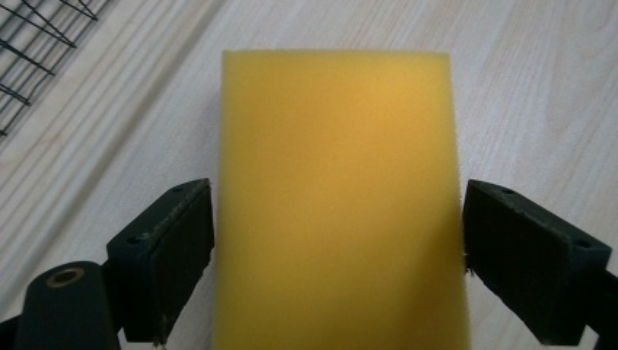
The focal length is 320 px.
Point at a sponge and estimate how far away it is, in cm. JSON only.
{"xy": [338, 181], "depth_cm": 9.2}
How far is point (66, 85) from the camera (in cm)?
12.2
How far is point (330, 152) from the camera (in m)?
0.093
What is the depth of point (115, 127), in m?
0.120
